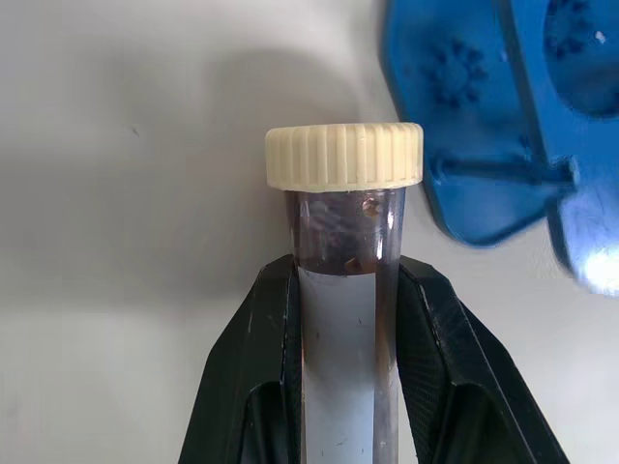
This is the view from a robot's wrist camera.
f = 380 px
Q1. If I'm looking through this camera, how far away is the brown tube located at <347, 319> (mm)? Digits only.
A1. 81

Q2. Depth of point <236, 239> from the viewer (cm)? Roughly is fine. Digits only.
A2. 10

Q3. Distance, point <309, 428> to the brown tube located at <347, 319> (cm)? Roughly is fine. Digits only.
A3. 3

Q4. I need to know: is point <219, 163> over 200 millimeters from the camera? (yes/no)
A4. No

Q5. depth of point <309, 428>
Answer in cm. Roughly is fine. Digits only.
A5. 9

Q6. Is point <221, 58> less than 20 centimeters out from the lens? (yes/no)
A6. Yes

